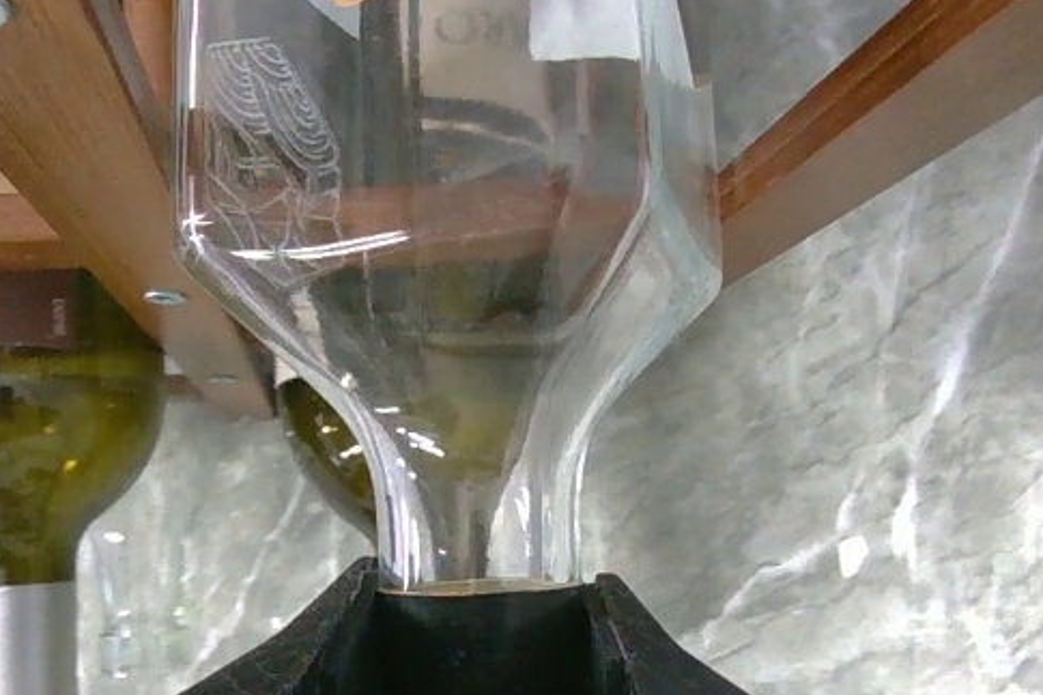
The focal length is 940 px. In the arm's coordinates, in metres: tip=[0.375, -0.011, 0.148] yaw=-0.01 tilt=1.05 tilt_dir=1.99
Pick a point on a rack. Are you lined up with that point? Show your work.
Rack: pixel (54, 82)
Spot straight below the gripper: (806, 555)
Gap right in the image ≈ 0.002 m
Gap up in the image ≈ 0.054 m
Image right, in the arm's axes = (cos(yaw), sin(yaw)) = (cos(-0.01), sin(-0.01)) = (1.000, -0.010)
Image up, in the arm's axes = (-sin(yaw), cos(yaw)) = (0.010, 1.000)
Move = gap right · image right + gap up · image up = 0.002 · (1.000, -0.010) + 0.054 · (0.010, 1.000) = (0.003, 0.054) m
Target = tip + move = (0.375, -0.011) + (0.003, 0.054) = (0.378, 0.043) m
Length of the move = √(0.003² + 0.054²) = 0.054 m
Lined up (within 0.02 m)? 0.054 ≥ 0.02, so no
